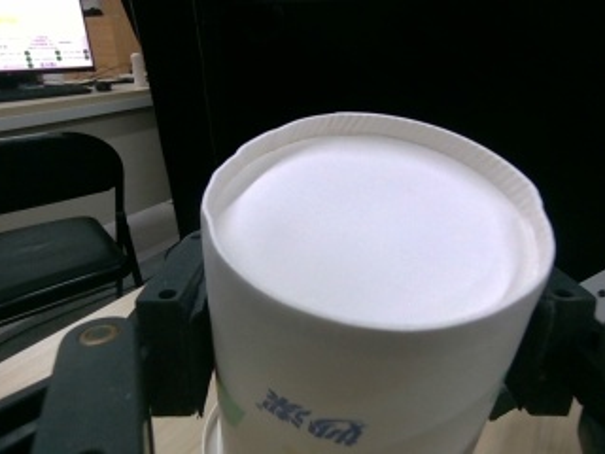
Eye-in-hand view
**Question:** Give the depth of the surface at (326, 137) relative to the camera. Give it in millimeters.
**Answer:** 87 mm

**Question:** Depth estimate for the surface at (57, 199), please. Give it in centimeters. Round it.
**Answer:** 94 cm

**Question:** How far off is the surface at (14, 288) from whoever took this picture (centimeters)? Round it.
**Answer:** 94 cm

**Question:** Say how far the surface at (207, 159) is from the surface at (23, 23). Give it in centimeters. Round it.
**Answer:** 85 cm

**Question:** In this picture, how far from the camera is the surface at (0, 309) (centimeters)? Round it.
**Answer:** 91 cm

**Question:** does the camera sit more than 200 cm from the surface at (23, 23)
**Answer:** no

